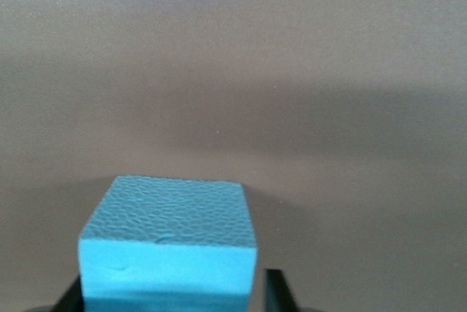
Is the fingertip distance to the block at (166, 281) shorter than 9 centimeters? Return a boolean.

True

